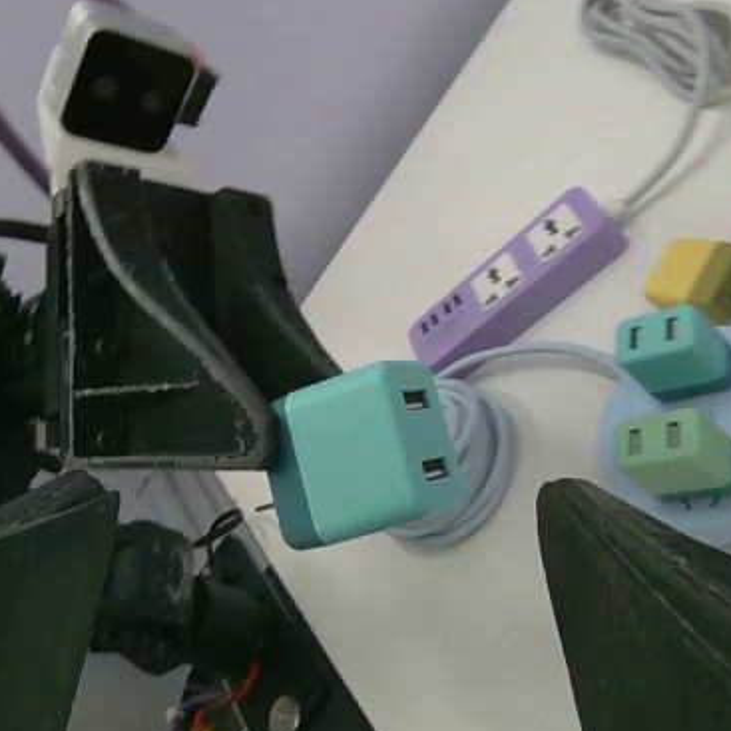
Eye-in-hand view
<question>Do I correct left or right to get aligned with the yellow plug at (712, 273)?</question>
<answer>right</answer>
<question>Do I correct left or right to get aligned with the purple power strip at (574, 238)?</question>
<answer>right</answer>
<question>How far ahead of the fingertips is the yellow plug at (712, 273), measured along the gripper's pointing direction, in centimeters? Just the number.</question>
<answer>23.0</answer>
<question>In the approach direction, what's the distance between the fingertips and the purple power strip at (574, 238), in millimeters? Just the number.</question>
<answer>308</answer>
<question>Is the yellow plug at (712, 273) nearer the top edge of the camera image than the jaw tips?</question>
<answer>yes</answer>
